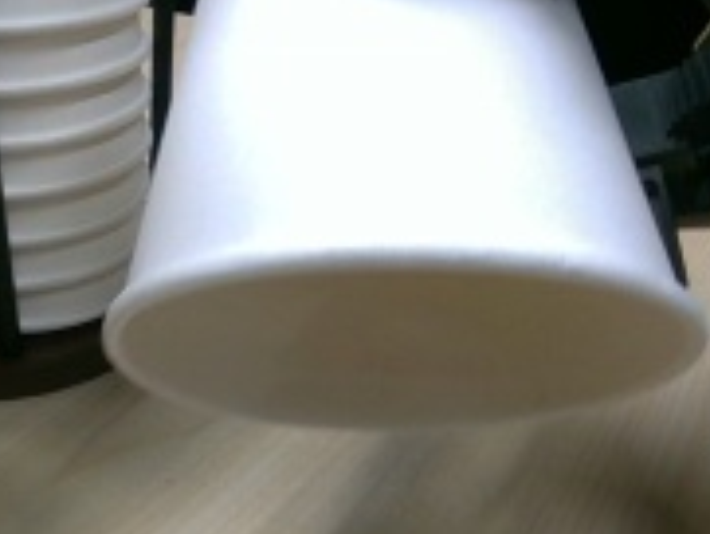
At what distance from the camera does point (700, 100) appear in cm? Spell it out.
Eighteen centimetres.
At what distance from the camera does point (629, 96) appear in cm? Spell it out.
Nineteen centimetres.
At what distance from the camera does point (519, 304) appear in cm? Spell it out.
Twelve centimetres.
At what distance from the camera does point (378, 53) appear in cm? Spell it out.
Eleven centimetres.
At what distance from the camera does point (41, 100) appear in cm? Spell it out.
Twenty centimetres.
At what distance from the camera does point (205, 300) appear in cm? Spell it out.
Eleven centimetres.
